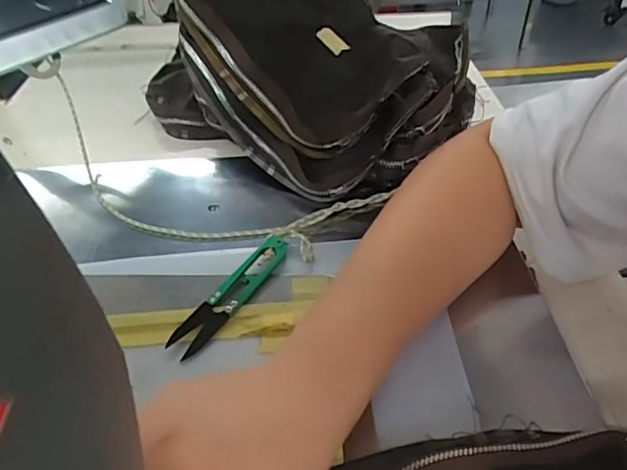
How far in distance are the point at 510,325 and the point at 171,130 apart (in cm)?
36.5

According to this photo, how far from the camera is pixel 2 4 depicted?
43.1 cm

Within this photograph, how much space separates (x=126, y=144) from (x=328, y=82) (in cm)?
22.8

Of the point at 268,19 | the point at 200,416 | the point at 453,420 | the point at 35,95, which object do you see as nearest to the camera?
the point at 200,416

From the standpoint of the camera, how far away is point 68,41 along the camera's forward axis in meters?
0.466

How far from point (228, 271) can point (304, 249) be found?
5.6cm

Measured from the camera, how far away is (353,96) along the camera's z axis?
45.6 cm

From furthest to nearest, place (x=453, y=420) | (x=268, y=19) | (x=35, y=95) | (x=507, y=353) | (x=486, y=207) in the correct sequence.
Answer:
(x=35, y=95) → (x=268, y=19) → (x=507, y=353) → (x=486, y=207) → (x=453, y=420)

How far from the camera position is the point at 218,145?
20.04 inches

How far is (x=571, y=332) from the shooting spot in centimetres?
34.4

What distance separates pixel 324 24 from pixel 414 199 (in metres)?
0.253

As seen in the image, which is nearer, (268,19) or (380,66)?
(380,66)

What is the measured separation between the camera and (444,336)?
307 millimetres

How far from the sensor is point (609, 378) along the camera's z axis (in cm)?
31.5

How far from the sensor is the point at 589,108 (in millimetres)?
287

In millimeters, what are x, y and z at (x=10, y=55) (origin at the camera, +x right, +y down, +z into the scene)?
(-243, -144, 434)

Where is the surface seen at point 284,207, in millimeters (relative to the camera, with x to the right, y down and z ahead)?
(-24, -23, 443)

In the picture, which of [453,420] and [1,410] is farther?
[453,420]

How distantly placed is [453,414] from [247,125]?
29.8 centimetres

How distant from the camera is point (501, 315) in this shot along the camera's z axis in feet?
1.248

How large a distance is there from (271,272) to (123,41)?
517 millimetres

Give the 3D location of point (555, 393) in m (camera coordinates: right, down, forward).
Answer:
(0.184, 0.121, 0.393)
